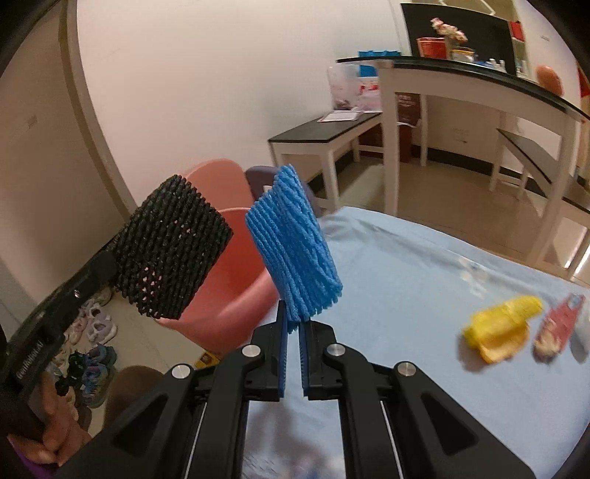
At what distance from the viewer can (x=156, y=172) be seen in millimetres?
622

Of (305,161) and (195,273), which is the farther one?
(305,161)

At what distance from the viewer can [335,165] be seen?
1.507 m

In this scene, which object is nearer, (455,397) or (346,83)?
(455,397)

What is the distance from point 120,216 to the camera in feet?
4.796

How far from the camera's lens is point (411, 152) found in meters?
1.496

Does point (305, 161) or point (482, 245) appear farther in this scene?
point (305, 161)

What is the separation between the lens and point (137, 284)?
0.436ft

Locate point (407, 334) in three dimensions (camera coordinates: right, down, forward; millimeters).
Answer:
(114, 85, 195)

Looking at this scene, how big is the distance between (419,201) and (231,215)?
3.806 ft

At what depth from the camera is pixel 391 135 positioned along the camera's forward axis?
59.1cm

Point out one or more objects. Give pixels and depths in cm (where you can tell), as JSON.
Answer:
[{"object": "table", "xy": [423, 272], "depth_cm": 23.9}, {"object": "blue foam net sleeve", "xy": [295, 243]}, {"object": "yellow wrapper", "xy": [501, 324]}, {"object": "black sleeve", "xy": [173, 247], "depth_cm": 14.7}, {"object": "pink bin", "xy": [236, 294]}, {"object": "red packet", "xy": [558, 324]}]

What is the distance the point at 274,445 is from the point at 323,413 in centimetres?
5.3

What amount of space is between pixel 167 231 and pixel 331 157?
85.0cm

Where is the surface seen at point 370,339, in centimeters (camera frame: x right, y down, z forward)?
(7.6, 8.8, 20.2)

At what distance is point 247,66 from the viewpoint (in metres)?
0.719

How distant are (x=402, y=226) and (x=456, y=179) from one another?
1.454m

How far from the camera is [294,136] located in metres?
0.939
